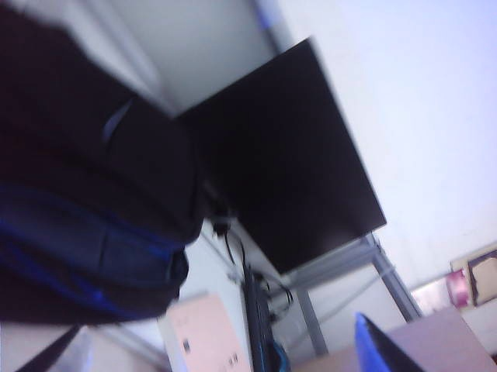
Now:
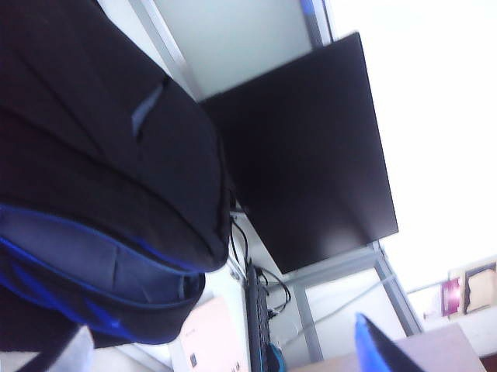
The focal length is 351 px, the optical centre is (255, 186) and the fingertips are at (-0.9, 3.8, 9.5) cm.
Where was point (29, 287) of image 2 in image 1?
[26, 265]
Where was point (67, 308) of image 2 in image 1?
[57, 281]
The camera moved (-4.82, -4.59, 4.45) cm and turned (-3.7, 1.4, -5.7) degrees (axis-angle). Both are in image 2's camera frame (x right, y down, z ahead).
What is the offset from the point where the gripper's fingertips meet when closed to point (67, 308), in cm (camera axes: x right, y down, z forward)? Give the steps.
In image 1: (57, 281)
Lens distortion: small
Corrected for the turn = (57, 281) rotated by (3.7, -1.4, 5.7) degrees = (41, 238)
Shift in y = 238 − 308 = -70 px
Pixels from centre = 238 − 186 = 52 px
Depth = (focal length × move down − pixels from centre × move ahead) ÷ shift = (351 × (-4.59) − 52 × 4.45) ÷ (-70) = (-1611.09 − 231.4) ÷ (-70) = -1842.49 ÷ (-70) = 26.3 cm
Right of the camera ≈ -13.9 cm
Down from the camera ≈ 9.0 cm
From the fingertips = (right, down, depth) − fingertips = (-13.9, 9.0, 26.3) − (-0.9, 3.8, 9.5) = (-13.0, 5.2, 16.8) cm
Would the fingertips close on that exact spot? no
